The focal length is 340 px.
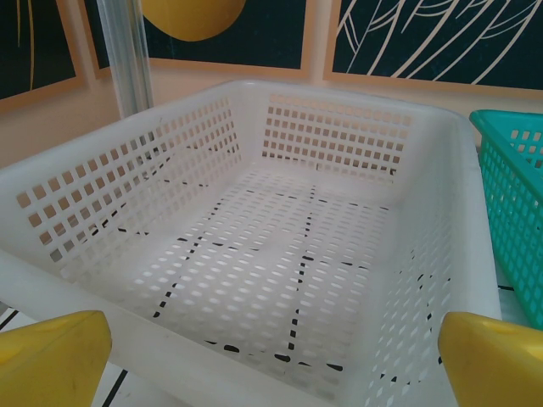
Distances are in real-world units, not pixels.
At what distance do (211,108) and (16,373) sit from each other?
324 millimetres

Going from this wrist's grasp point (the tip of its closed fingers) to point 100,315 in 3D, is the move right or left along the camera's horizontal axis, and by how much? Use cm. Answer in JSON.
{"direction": "left", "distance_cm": 4.8}

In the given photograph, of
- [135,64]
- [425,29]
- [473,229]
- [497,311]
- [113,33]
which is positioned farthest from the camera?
[135,64]

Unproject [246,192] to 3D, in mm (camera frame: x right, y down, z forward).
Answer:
(-26, -14, 375)

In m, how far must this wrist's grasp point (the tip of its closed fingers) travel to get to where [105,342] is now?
0.048

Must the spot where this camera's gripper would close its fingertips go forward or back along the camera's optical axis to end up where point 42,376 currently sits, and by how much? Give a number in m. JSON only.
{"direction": "back", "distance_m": 0.025}

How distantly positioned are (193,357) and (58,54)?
386 mm

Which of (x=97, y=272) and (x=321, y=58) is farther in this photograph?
(x=321, y=58)

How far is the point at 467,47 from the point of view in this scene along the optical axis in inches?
15.56

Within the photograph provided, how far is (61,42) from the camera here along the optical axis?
0.364 metres

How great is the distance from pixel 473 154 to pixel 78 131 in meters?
0.405

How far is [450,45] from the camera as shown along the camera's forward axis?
39.7cm

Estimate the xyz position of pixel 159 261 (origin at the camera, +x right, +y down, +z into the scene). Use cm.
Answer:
(-9.1, 4.7, 27.7)

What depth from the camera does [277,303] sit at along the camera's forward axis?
0.813 feet

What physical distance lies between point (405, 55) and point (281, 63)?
156mm

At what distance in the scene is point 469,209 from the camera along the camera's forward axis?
18.9 centimetres

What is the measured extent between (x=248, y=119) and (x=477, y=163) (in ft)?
0.781

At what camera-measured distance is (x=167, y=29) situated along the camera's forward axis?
447mm

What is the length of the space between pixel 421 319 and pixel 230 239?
0.179m

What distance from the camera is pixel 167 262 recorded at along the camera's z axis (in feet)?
0.902

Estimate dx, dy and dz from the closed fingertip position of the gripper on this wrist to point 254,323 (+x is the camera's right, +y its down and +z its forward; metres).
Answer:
(-0.012, 0.048, 0.139)

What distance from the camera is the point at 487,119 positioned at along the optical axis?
33.5cm

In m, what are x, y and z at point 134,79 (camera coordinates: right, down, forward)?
(-0.190, -0.177, 0.468)

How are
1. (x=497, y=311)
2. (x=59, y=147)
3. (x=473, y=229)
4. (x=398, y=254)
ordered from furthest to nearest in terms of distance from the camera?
1. (x=398, y=254)
2. (x=59, y=147)
3. (x=473, y=229)
4. (x=497, y=311)

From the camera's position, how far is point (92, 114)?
414 mm

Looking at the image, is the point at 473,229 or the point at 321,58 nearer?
the point at 473,229

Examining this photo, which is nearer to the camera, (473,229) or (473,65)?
(473,229)
